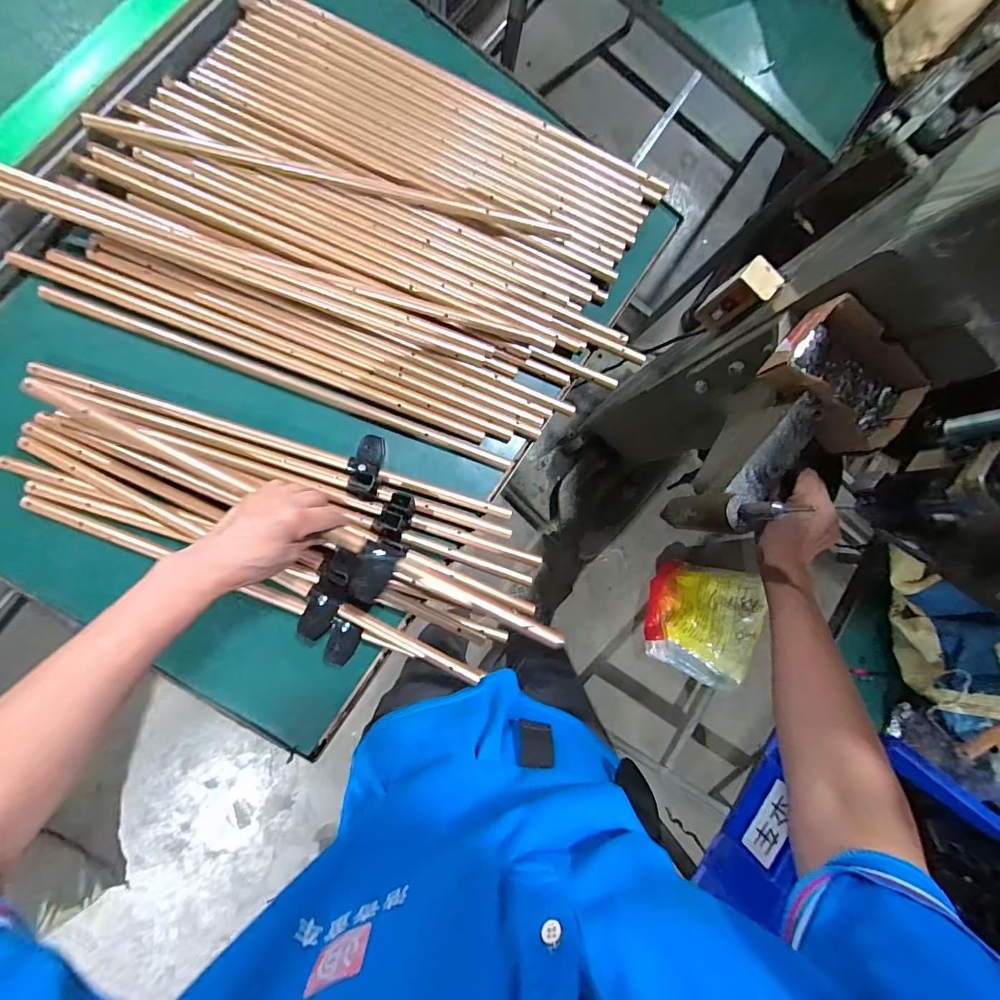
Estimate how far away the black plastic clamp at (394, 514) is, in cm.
55.7
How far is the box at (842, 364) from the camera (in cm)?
49.2
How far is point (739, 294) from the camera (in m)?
0.620
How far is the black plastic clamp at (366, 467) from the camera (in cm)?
56.0
